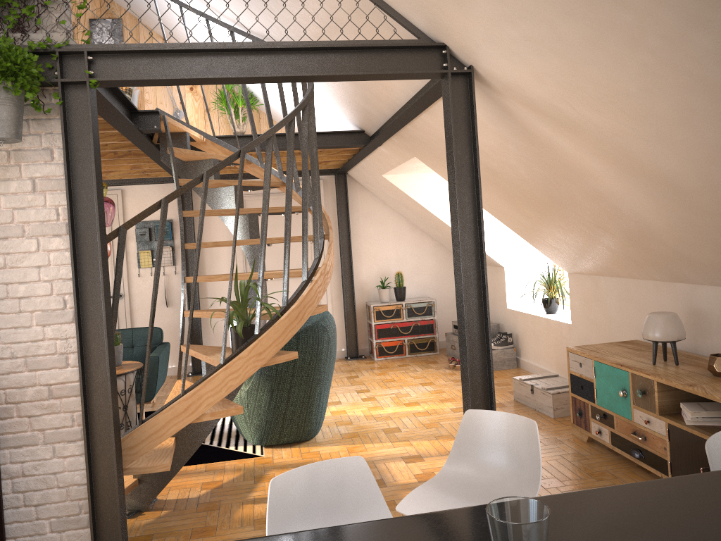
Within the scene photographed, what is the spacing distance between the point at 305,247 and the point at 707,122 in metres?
2.28

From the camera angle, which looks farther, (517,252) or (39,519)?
(517,252)

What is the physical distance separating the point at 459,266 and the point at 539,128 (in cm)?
89

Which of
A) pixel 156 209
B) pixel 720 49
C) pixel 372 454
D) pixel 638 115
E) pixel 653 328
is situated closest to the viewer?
pixel 720 49

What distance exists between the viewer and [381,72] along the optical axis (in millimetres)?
3181

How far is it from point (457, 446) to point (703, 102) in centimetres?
160

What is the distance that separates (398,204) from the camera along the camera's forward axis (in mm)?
7642

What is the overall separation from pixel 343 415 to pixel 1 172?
3412 millimetres

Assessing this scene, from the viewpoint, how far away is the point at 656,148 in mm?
2863

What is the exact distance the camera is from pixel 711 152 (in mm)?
2619

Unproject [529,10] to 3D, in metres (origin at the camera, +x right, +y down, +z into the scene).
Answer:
(0.69, -0.95, 2.54)

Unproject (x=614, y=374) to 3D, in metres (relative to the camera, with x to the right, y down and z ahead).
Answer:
(1.60, 0.82, 3.92)

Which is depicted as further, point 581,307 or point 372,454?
point 581,307

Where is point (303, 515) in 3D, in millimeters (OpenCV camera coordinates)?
(-165, 782, 1798)

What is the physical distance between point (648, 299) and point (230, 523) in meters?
3.19

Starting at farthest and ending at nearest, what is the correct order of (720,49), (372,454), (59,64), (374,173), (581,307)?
1. (374,173)
2. (581,307)
3. (372,454)
4. (59,64)
5. (720,49)

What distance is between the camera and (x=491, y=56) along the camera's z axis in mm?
3057

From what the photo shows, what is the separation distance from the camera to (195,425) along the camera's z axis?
3714 mm

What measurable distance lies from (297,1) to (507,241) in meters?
4.01

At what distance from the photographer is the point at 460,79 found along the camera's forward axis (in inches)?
130

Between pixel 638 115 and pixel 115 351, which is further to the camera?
pixel 115 351

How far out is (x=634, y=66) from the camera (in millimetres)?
2436

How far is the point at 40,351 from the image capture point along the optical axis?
2999 millimetres
